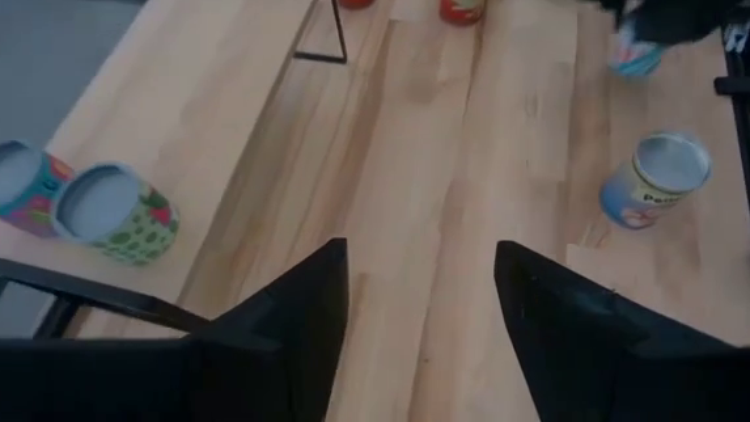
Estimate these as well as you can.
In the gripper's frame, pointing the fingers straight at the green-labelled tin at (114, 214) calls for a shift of 21.3 centimetres to the left and 6.6 centimetres down.
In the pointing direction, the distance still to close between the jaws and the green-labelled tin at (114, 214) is 18.5 centimetres.
